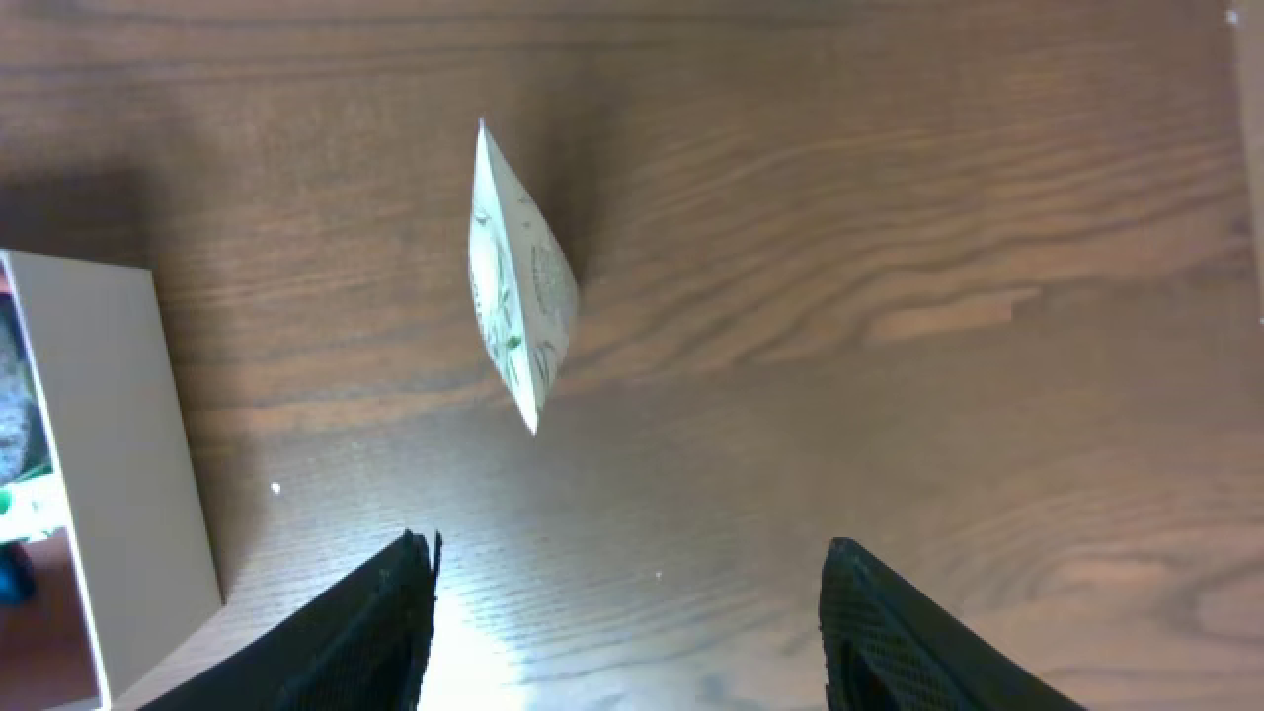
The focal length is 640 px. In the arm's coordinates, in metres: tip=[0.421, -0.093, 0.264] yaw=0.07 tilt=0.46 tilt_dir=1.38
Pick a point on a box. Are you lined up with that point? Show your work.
Box: pixel (129, 540)
Going straight down, the gripper lands at: (566, 419)
Gap right in the image ≈ -0.195 m
Gap up in the image ≈ -0.047 m
Image right, in the arm's axes = (cos(yaw), sin(yaw)) = (cos(0.07), sin(0.07)) = (0.998, 0.070)
Image up, in the arm's axes = (-sin(yaw), cos(yaw)) = (-0.070, 0.998)
Move = gap right * image right + gap up * image up = -0.195 * (0.998, 0.070) + (-0.047) * (-0.070, 0.998) = (-0.191, -0.061) m
Target = tip + move = (0.421, -0.093) + (-0.191, -0.061) = (0.230, -0.154) m
Distance to move = sqrt((-0.191)^2 + (-0.061)^2) = 0.201 m
Lined up (within 0.02 m)? 0.201 >= 0.02, so no
